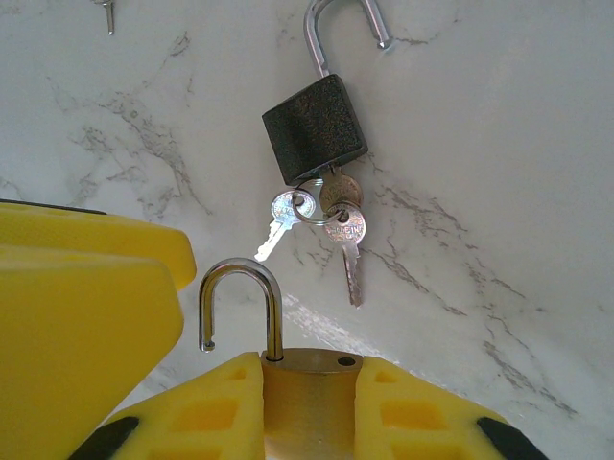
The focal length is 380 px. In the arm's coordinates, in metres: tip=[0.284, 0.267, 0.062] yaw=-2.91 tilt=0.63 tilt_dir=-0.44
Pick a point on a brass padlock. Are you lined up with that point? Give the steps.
Brass padlock: at (309, 398)
Going straight down, the gripper lands at: (309, 378)
Gap right in the image ≈ 0.008 m
Gap up in the image ≈ 0.002 m
Image right, in the arm's axes = (cos(yaw), sin(yaw)) = (cos(-2.91), sin(-2.91)) = (-0.973, -0.230)
Image up, in the arm's axes = (-sin(yaw), cos(yaw)) = (0.230, -0.973)
Move = gap right · image right + gap up · image up = 0.008 · (-0.973, -0.230) + 0.002 · (0.230, -0.973) = (-0.007, -0.004) m
Target = tip + move = (0.284, 0.267) + (-0.007, -0.004) = (0.277, 0.263) m
Length of the move = √((-0.007)² + (-0.004)²) = 0.008 m
Lined up (within 0.02 m)? 0.008 < 0.02, so yes
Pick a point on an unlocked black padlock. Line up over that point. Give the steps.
Unlocked black padlock: at (314, 129)
Going straight down, the gripper lands at: (309, 378)
Gap right in the image ≈ -0.018 m
Gap up in the image ≈ 0.069 m
Image right, in the arm's axes = (cos(yaw), sin(yaw)) = (cos(-2.91), sin(-2.91)) = (-0.973, -0.230)
Image up, in the arm's axes = (-sin(yaw), cos(yaw)) = (0.230, -0.973)
Move = gap right · image right + gap up · image up = -0.018 · (-0.973, -0.230) + 0.069 · (0.230, -0.973) = (0.033, -0.063) m
Target = tip + move = (0.284, 0.267) + (0.033, -0.063) = (0.317, 0.204) m
Length of the move = √(0.033² + (-0.063)²) = 0.071 m
Lined up before the move (within 0.02 m)? 0.071 ≥ 0.02, so no
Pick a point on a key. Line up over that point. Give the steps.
Key: at (347, 244)
Going straight down, the gripper lands at: (309, 378)
Gap right in the image ≈ -0.009 m, after correcting for the viewing angle (in raw pixels, the point is right of the landing spot)
Gap up in the image ≈ 0.030 m
Image right, in the arm's axes = (cos(yaw), sin(yaw)) = (cos(-2.91), sin(-2.91)) = (-0.973, -0.230)
Image up, in the arm's axes = (-sin(yaw), cos(yaw)) = (0.230, -0.973)
Move = gap right · image right + gap up · image up = -0.009 · (-0.973, -0.230) + 0.030 · (0.230, -0.973) = (0.016, -0.027) m
Target = tip + move = (0.284, 0.267) + (0.016, -0.027) = (0.300, 0.240) m
Length of the move = √(0.016² + (-0.027)²) = 0.031 m
Lined up before the move (within 0.02 m)? 0.031 ≥ 0.02, so no
